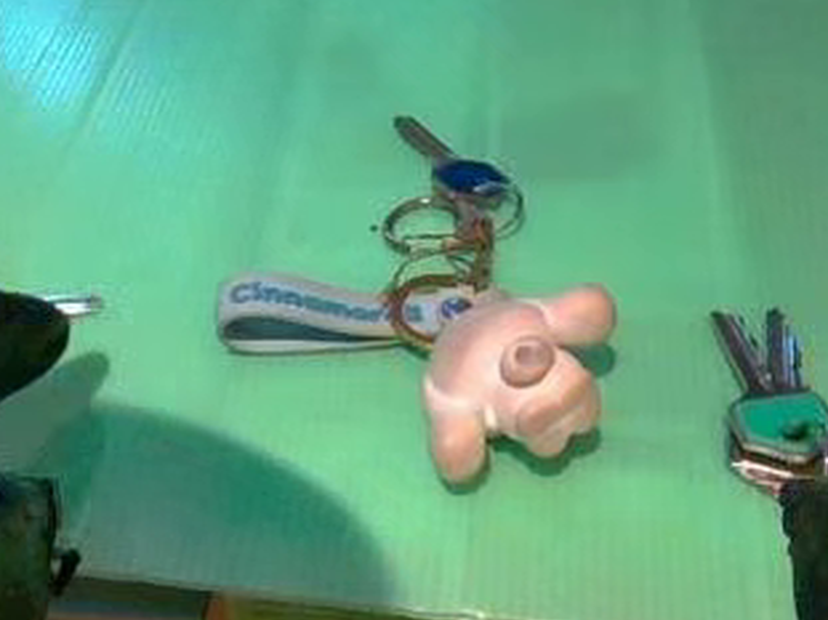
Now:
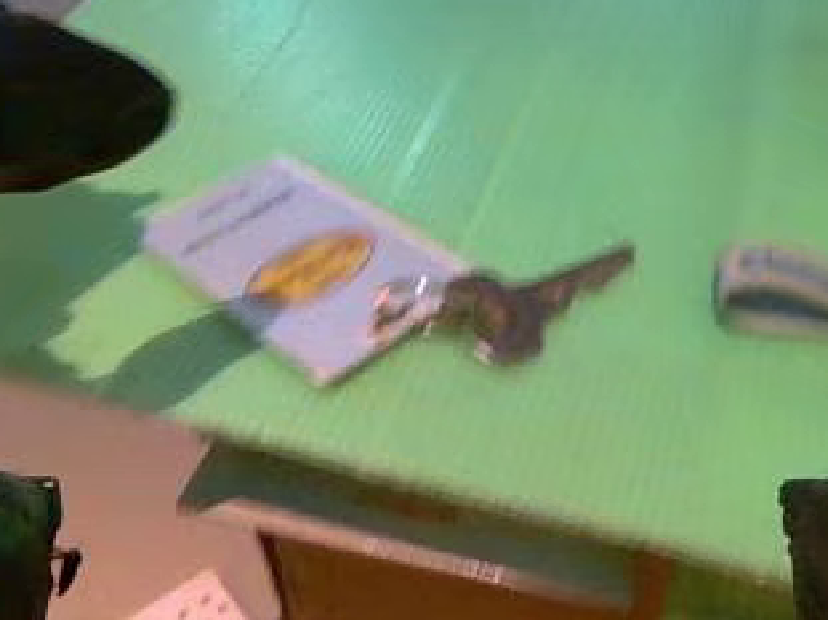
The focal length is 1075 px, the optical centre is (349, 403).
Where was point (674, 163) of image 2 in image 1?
[210, 185]
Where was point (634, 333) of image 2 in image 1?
[152, 366]
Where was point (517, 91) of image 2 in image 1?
[70, 124]
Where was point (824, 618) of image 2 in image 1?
on the gripper
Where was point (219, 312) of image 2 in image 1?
out of view
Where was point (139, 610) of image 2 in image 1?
out of view
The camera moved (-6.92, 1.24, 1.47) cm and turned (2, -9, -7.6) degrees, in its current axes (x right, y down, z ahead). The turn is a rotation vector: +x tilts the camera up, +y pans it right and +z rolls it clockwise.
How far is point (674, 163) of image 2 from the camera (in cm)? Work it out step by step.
Match in image 1: (210, 185)
Lens distortion: small
Corrected for the turn = (210, 185) rotated by (-2, 9, 7.6) degrees = (407, 220)
Parallax in x = 407 - 674 = -267 px
Pixels from centre = 407 - 349 = 58 px
Depth = (focal length · move right - pixels from centre · move ahead) / parallax = (1075 · (-6.92) - 58 · 1.47) / (-267) = (-7439 - 85.26) / (-267) = -7524.26 / (-267) = 28.2 cm
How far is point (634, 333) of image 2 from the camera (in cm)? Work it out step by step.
Match in image 1: (152, 366)
Lens distortion: small
Corrected for the turn = (152, 366) rotated by (-2, 9, 7.6) degrees = (327, 390)
Parallax in x = 327 - 634 = -307 px
Pixels from centre = 327 - 349 = -22 px
Depth = (focal length · move right - pixels from centre · move ahead) / parallax = (1075 · (-6.92) - (-22) · 1.47) / (-307) = (-7439 - (-32.34)) / (-307) = -7406.66 / (-307) = 24.1 cm
